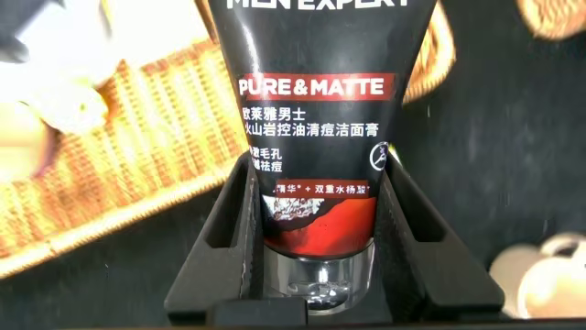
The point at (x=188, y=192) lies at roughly 0.177 meters from the camera.
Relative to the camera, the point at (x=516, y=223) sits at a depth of 0.241 meters.
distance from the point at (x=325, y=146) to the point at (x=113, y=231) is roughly 0.229 meters
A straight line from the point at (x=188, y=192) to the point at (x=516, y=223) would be 0.258 meters long.
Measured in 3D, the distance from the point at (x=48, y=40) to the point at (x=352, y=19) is 0.243 meters.
